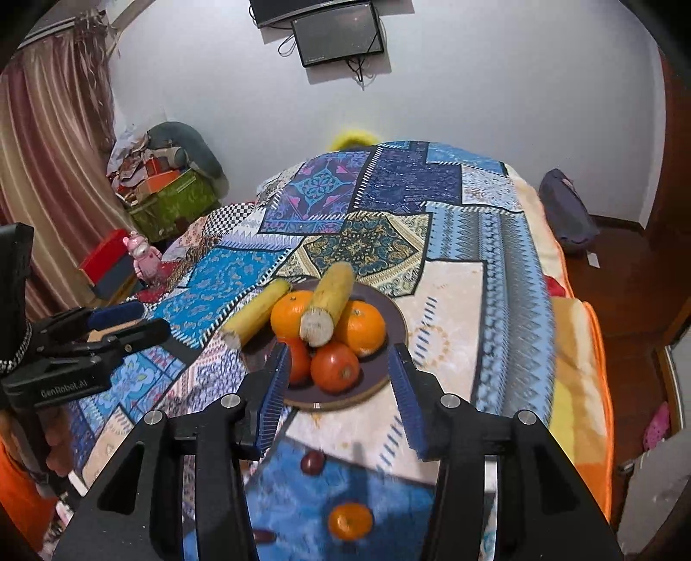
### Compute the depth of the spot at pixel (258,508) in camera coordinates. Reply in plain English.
The spot at pixel (258,508) sits about 0.170 m away.

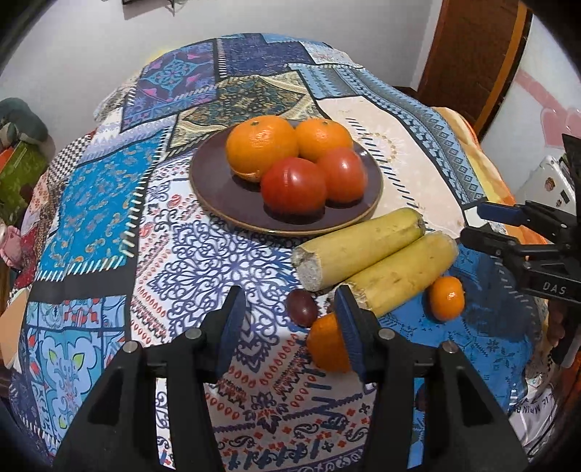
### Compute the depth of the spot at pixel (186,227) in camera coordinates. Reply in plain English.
The spot at pixel (186,227) sits about 0.178 m away.

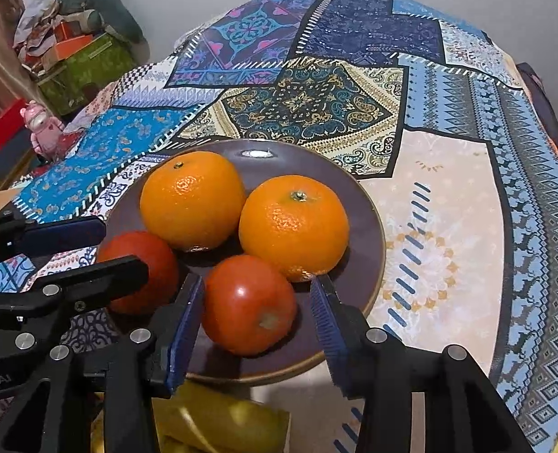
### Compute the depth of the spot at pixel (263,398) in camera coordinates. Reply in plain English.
The spot at pixel (263,398) sits about 0.128 m away.

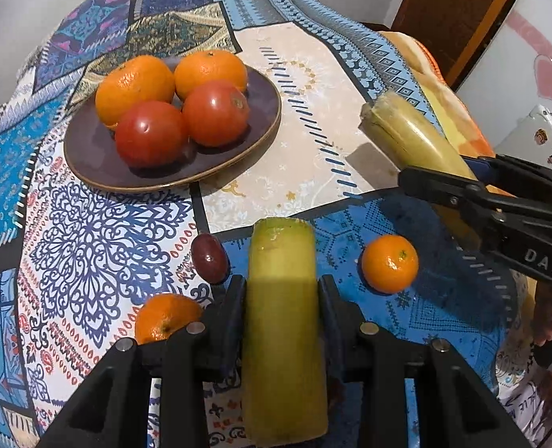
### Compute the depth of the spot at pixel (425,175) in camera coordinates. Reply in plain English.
The spot at pixel (425,175) sits about 0.113 m away.

